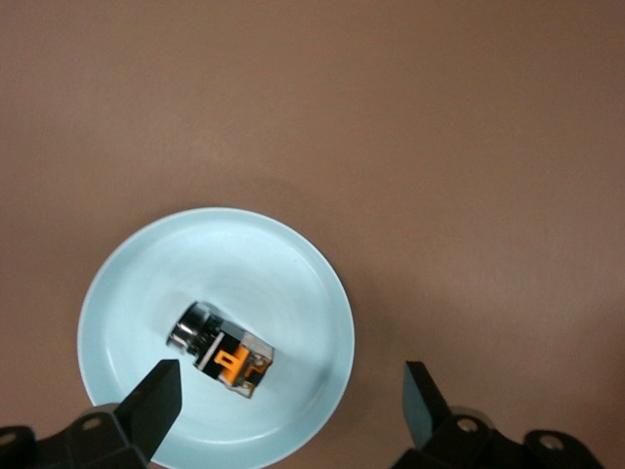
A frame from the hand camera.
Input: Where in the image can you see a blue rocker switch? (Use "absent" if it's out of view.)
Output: absent
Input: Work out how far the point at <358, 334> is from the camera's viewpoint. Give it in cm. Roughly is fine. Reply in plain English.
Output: The estimated depth of the point at <358, 334> from the camera is 28 cm.
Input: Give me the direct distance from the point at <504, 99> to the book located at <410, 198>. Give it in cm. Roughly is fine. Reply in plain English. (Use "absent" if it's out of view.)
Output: absent
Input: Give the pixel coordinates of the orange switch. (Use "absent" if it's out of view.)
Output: <223, 349>
